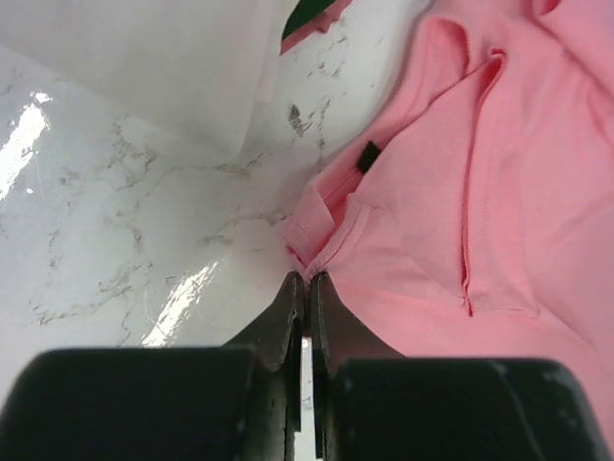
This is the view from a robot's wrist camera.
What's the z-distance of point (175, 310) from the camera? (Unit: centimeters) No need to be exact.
About 18 cm from the camera.

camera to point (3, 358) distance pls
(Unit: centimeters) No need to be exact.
Roughly 15 cm from the viewpoint.

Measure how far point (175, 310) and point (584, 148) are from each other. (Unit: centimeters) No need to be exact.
It's about 28 cm.

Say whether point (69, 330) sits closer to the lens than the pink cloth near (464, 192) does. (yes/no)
yes

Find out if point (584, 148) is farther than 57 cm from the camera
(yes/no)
no

